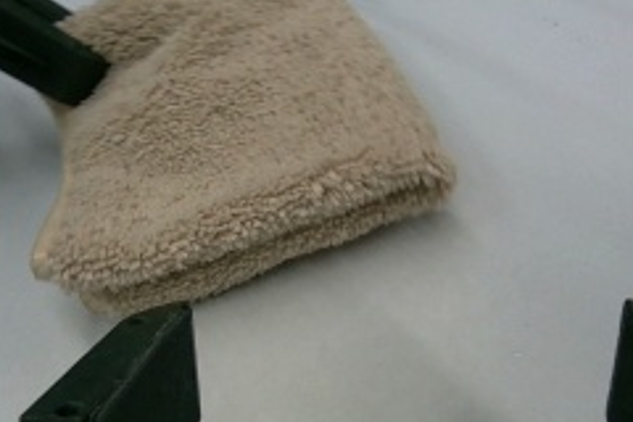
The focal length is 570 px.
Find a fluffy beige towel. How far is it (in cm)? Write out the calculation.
Position in the image: (249, 143)
Edges: (64, 182), (386, 55)
Apparent size = √((386 − 64)² + (182 − 55)²) = 346 px
True size ≈ 11.8 cm
Distance from the camera = focal length × true size ÷ apparent size = 570 × 11.8 ÷ 346 = 19.4 cm
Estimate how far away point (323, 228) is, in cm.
17.7
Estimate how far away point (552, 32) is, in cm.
23.7
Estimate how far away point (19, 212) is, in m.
0.223
